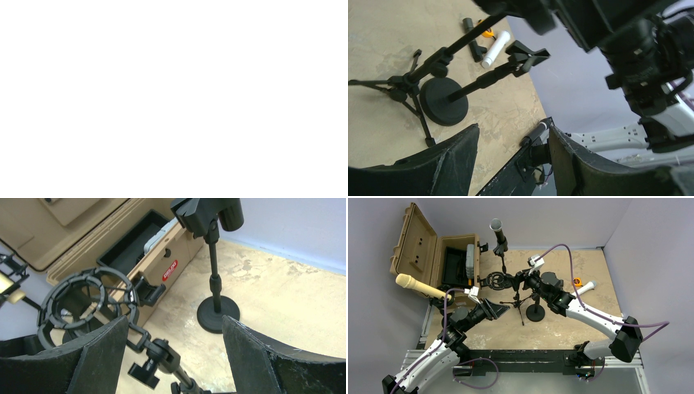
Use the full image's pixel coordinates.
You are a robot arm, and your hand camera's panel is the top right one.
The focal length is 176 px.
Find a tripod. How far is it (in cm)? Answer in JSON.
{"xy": [405, 84], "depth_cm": 24.6}
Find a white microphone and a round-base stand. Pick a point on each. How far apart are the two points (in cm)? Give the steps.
White microphone: at (496, 43), depth ≈ 60.5 cm
Round-base stand: at (444, 101), depth ≈ 36.0 cm
Difference in the image plane ≈ 21.0 cm
Depth difference = 60.5 − 36.0 = 24.5 cm
Distance = √(difference in the image plane² + depth difference²) = √(21.0² + 24.5²) = 32.3 cm
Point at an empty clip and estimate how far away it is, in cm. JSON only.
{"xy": [527, 57], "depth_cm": 26.8}
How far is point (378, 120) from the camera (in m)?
0.267
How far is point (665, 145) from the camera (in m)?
0.412
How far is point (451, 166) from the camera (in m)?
0.086
